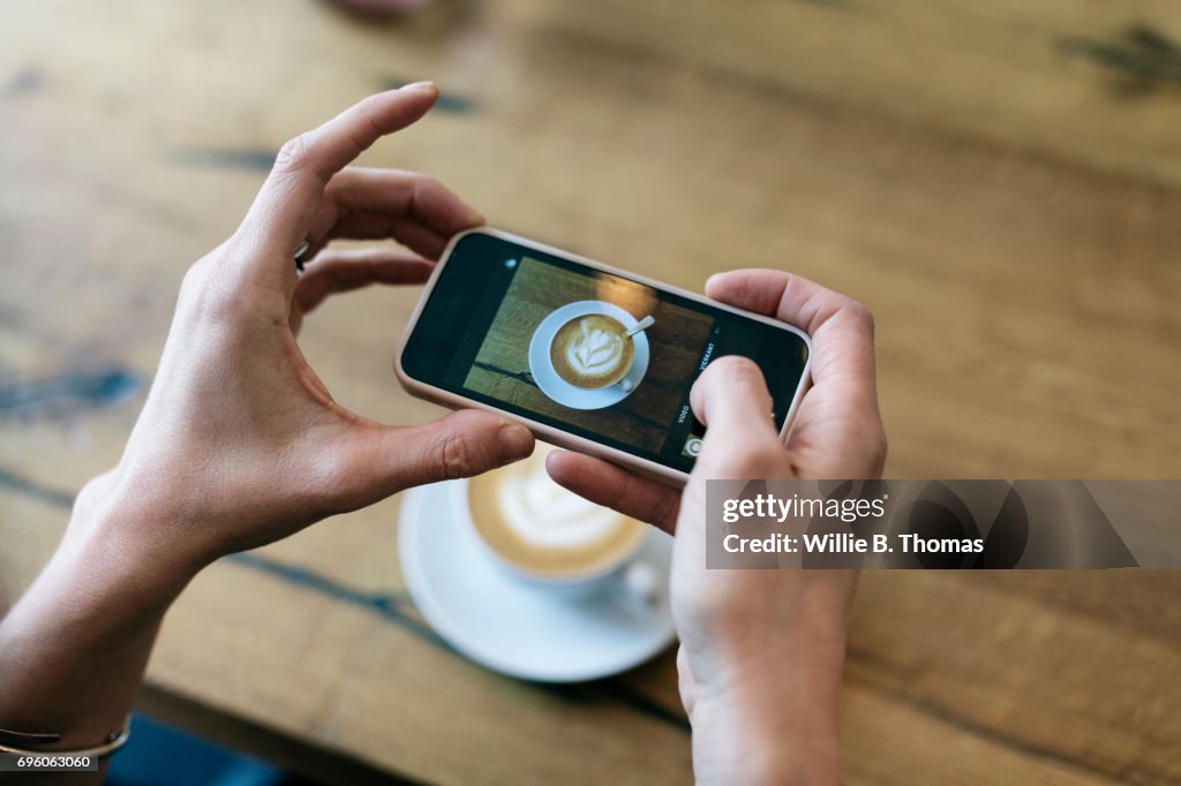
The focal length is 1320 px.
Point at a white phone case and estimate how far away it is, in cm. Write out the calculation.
Position in the image: (556, 432)
Edges: (404, 333), (797, 403)
Span in the image = √((797 − 404)² + (403 − 333)²) = 399 px
Physical span ≈ 13.7 cm
Depth = focal length × physical span / span in the image = 1320 × 13.7 / 399 = 45.3 cm
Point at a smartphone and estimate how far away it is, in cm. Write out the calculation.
Position in the image: (586, 352)
Edges: (412, 316), (802, 394)
Span in the image = √((802 − 412)² + (394 − 316)²) = 398 px
Physical span ≈ 14.1 cm
Depth = focal length × physical span / span in the image = 1320 × 14.1 / 398 = 46.8 cm
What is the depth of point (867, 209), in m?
0.57
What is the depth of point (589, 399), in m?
0.46
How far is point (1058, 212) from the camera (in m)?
0.57
